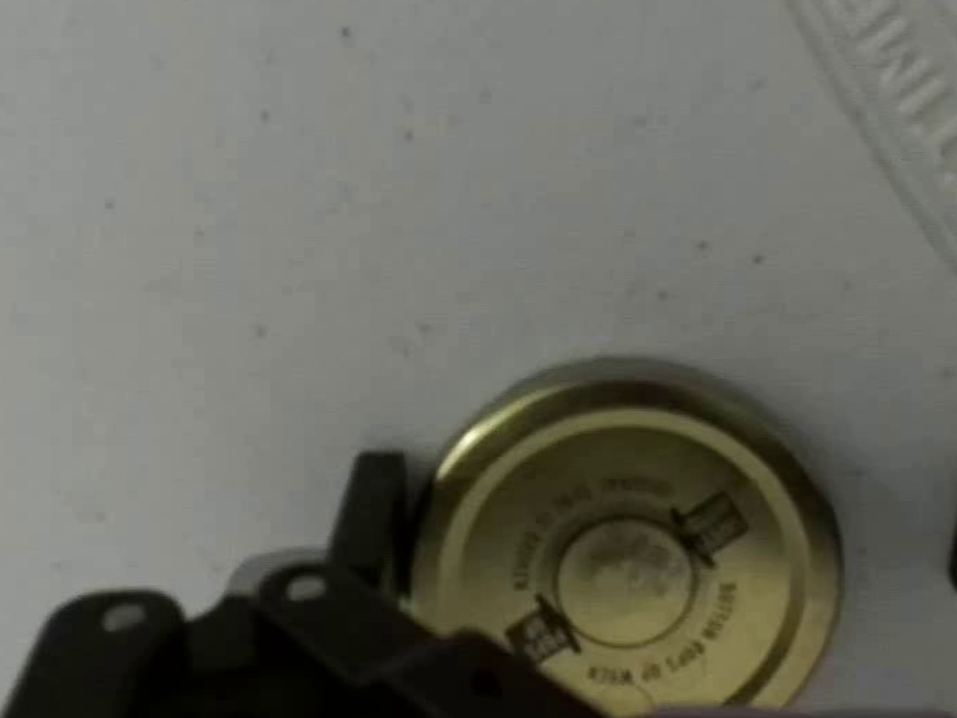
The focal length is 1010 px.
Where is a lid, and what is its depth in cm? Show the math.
Position in the image: (626, 581)
Endpoints: (435, 494), (840, 601)
Apparent size = √((840 − 435)² + (601 − 494)²) = 419 px
Real size ≈ 6.6 cm
Distance from the camera = focal length × real size / apparent size = 1010 × 6.6 / 419 = 15.9 cm
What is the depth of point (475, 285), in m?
0.150
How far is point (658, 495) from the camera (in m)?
0.155
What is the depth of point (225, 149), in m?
0.145
